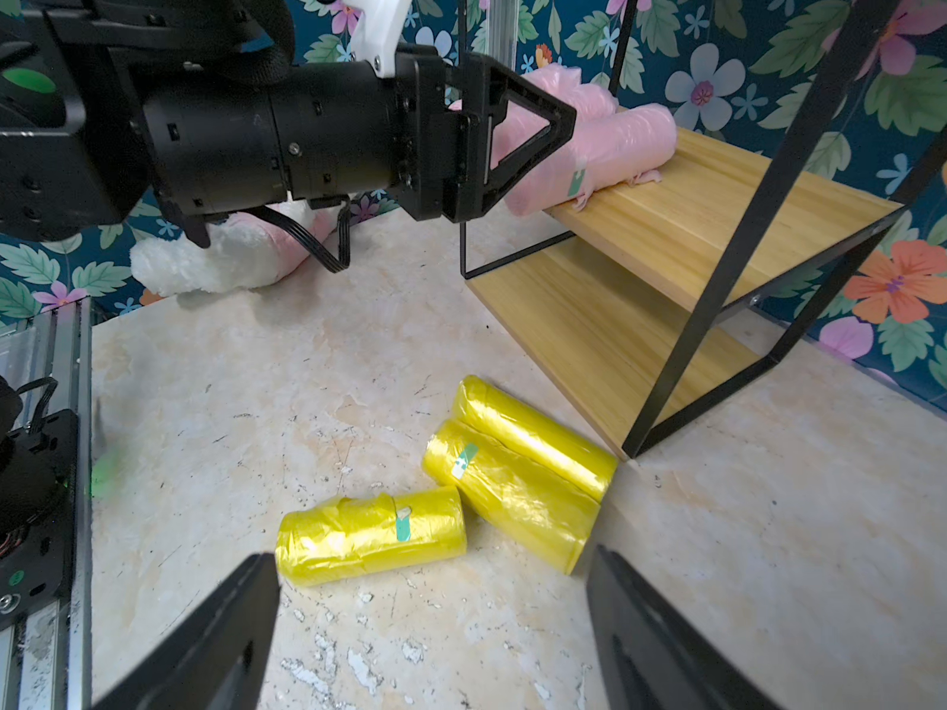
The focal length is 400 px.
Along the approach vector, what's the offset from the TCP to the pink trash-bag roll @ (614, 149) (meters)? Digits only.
0.281
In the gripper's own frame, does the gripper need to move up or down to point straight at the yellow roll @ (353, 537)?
down
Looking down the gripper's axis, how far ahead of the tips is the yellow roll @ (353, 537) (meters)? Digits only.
0.137
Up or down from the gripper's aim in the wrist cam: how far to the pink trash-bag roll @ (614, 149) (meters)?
up: 0.077
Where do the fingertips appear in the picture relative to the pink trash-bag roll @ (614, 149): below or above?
below
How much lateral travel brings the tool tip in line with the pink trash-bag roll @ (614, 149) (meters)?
right: 0.147
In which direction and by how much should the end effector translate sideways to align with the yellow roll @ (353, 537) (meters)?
left: 0.051
